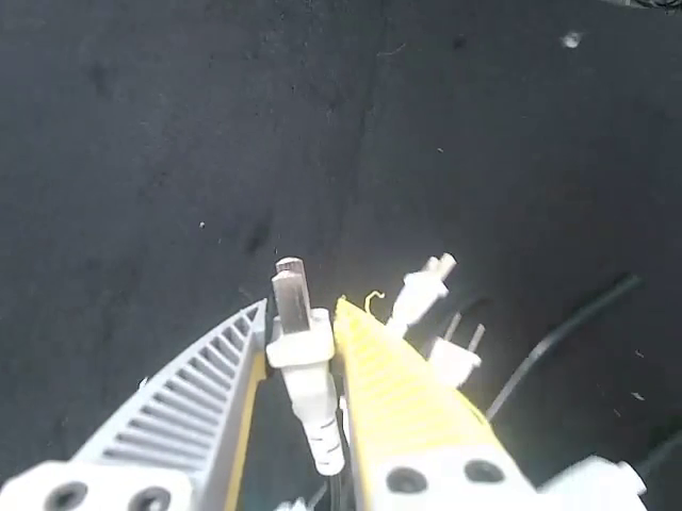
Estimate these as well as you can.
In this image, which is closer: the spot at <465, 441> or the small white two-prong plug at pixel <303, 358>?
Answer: spot at <465, 441>
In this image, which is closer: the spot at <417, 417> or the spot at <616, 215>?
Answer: spot at <417, 417>
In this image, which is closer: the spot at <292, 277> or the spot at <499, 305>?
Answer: spot at <292, 277>
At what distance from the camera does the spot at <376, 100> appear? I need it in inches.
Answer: 9.5
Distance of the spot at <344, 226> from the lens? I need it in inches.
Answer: 9.2
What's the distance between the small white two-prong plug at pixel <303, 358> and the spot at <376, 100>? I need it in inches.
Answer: 6.4
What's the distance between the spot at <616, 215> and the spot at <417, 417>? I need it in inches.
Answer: 7.7
